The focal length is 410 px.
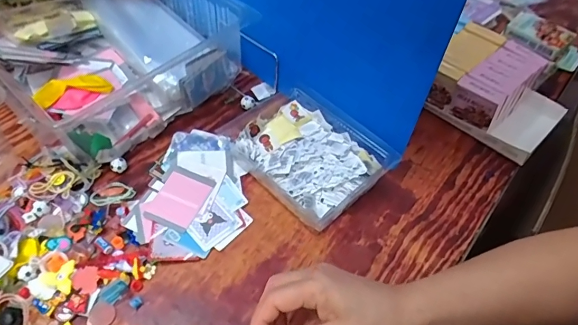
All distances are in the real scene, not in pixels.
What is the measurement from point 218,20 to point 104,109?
9.52 inches

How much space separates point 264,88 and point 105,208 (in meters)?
0.333

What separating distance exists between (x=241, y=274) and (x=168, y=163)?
0.202m

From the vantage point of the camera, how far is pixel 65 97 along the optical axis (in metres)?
0.601

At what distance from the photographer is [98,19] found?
0.697 metres

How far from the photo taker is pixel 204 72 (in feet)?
2.126

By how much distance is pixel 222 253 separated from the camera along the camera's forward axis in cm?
53.0

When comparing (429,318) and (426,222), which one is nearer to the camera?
(429,318)

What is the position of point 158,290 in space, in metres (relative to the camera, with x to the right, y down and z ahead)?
(-0.157, 0.155, 0.497)

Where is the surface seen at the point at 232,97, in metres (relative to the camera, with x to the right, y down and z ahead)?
(-0.099, -0.114, 0.720)

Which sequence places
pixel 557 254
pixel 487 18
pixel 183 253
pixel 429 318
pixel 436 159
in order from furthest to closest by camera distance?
1. pixel 487 18
2. pixel 436 159
3. pixel 183 253
4. pixel 557 254
5. pixel 429 318

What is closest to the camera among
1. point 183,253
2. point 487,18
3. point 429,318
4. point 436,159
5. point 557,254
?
point 429,318

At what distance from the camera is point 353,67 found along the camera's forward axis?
1.907 feet

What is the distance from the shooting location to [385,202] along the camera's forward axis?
22.78 inches

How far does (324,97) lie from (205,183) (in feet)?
0.730

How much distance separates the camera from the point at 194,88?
0.656 m

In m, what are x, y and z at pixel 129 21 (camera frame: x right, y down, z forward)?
(-0.276, -0.245, 0.718)

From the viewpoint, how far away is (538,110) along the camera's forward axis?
672 mm

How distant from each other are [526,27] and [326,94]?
0.362 metres

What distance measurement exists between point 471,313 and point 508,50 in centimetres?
47.1

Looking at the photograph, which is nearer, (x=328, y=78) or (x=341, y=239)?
(x=341, y=239)

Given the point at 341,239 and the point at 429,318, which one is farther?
the point at 341,239

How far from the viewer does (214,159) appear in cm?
62.0
